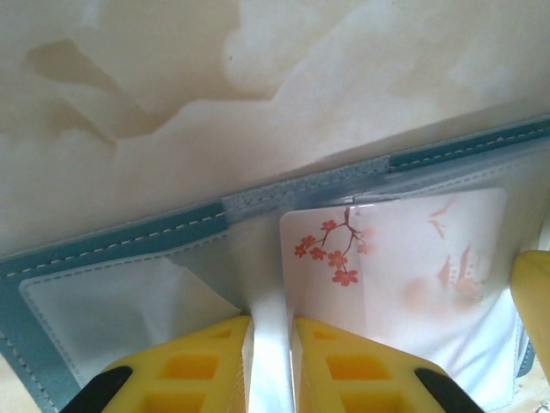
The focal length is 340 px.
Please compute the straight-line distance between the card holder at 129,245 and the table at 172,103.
0.034 m.
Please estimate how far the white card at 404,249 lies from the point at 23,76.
0.091 m.
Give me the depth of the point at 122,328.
0.087 m.
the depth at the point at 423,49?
0.076 m.
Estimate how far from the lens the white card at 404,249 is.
0.087 m.
